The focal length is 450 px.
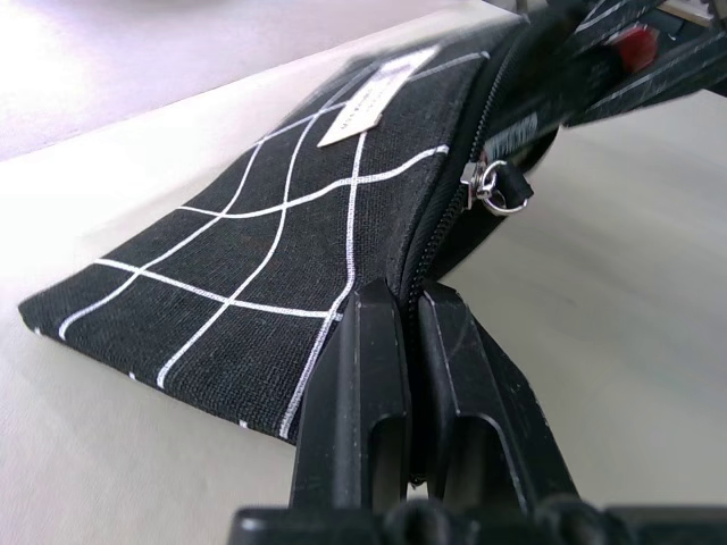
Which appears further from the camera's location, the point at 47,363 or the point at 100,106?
the point at 100,106

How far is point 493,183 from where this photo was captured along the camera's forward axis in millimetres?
100

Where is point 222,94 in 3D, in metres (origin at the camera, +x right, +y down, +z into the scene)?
(-0.082, -0.104, 0.258)

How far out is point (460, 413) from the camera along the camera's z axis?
2.35 inches

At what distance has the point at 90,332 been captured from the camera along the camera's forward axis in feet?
0.454

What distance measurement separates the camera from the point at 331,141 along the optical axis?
5.87 inches

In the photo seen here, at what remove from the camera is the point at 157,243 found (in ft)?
0.538

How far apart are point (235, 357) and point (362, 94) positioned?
0.322 feet

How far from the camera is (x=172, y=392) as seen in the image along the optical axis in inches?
4.82

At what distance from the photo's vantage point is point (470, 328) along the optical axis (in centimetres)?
7.2

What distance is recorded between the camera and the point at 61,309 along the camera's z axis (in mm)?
145

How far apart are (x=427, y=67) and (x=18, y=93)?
0.720ft

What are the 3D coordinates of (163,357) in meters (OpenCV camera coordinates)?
(-0.058, 0.024, 0.128)

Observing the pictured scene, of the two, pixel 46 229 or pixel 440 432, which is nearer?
pixel 440 432

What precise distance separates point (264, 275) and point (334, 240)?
0.087 ft

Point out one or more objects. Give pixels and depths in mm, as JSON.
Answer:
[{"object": "grid pouch", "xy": [285, 239], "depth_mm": 141}]

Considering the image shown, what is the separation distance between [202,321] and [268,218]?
0.042 meters

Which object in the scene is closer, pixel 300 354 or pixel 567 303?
pixel 300 354
